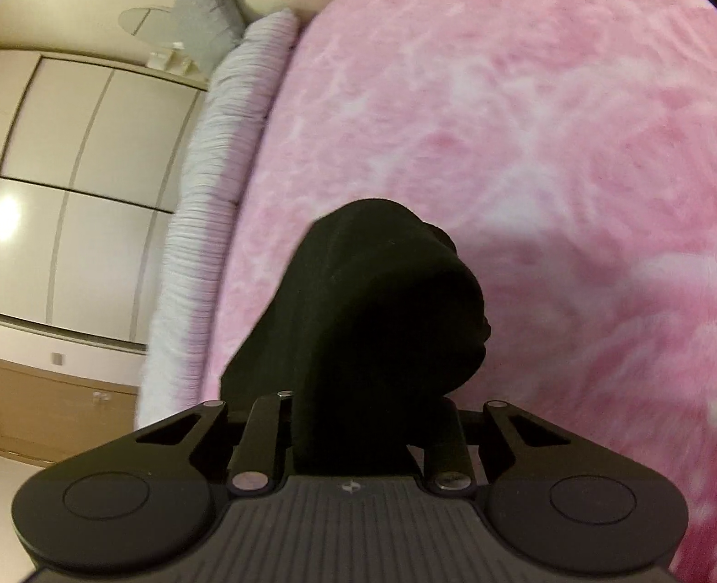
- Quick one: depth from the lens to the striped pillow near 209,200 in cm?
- Depth: 73.3 centimetres.
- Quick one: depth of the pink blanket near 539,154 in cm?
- Depth: 17.4 centimetres.
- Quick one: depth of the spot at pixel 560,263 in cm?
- Depth: 15.6 centimetres.
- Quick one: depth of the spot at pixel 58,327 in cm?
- Depth: 144.5 centimetres.
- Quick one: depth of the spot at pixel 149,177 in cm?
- Depth: 159.5 centimetres.
